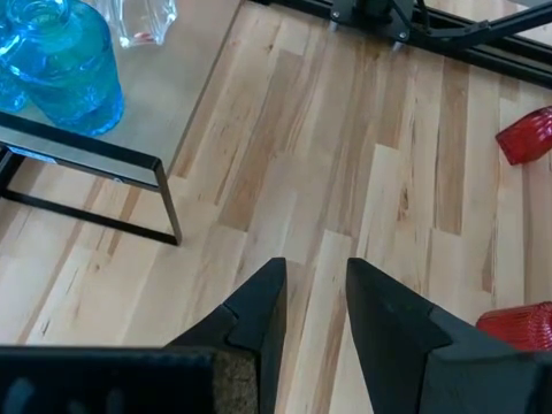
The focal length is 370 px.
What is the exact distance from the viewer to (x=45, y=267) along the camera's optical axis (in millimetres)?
397

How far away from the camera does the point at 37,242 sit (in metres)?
0.406

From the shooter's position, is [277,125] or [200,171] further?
[277,125]

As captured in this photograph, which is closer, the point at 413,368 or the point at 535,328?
the point at 413,368

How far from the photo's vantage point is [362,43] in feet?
1.902

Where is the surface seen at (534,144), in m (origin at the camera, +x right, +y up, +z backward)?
(0.350, 0.085, -0.490)

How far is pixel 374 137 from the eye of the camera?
1.688ft

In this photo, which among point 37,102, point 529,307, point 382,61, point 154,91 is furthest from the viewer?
point 382,61

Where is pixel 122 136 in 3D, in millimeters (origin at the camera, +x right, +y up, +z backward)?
(-124, 57, -304)

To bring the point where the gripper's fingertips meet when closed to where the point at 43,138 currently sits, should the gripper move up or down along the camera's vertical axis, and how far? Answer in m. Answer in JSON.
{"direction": "up", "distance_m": 0.068}

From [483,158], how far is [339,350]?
13.60 inches

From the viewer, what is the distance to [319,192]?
1.548ft

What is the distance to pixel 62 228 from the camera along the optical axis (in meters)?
0.415

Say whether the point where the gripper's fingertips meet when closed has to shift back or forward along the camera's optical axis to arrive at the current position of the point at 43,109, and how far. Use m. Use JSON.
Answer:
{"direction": "forward", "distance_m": 0.154}

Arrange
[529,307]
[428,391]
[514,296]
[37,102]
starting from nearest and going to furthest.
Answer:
[428,391] < [37,102] < [529,307] < [514,296]

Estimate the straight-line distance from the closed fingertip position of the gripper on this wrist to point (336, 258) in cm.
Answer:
34.0

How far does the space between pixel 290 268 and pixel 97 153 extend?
0.245m

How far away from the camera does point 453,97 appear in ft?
1.841

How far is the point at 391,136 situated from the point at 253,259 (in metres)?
0.263

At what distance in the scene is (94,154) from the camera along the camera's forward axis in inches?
10.46

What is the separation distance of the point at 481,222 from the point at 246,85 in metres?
0.368

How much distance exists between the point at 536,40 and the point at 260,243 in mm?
609

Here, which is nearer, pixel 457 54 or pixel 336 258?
pixel 336 258

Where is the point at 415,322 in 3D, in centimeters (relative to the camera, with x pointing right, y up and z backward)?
(2.6, -2.1, -6.7)

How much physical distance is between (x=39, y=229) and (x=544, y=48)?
0.786 metres

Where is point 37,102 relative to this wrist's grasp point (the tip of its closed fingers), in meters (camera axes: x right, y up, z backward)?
(-0.175, 0.090, -0.146)

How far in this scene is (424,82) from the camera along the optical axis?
566mm
